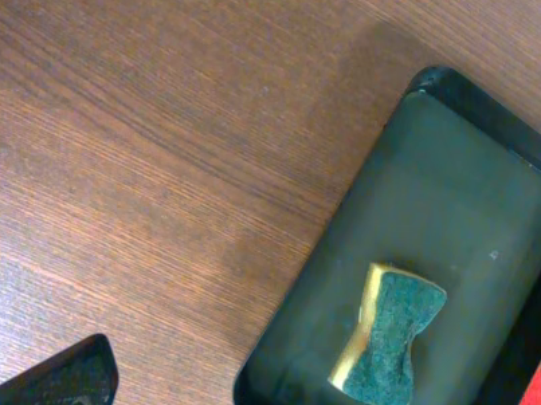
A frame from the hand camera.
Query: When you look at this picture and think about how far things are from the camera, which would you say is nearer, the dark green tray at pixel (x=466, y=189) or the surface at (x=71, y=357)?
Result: surface at (x=71, y=357)
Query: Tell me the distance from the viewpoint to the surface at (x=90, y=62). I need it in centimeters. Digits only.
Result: 30.9
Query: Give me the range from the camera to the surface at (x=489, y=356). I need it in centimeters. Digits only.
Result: 32.1
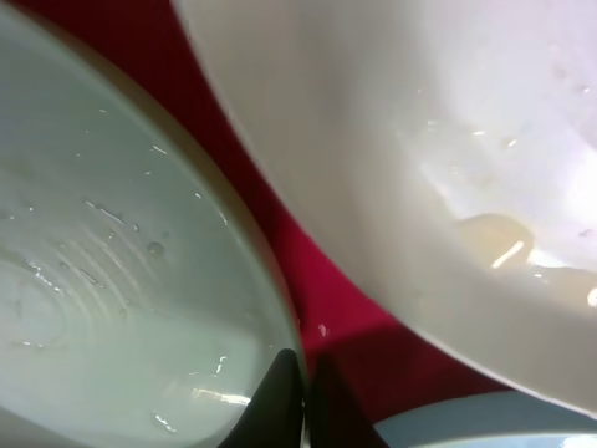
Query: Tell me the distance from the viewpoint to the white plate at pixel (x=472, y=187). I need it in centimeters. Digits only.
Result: 7.1
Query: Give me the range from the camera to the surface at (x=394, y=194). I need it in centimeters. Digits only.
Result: 6.9
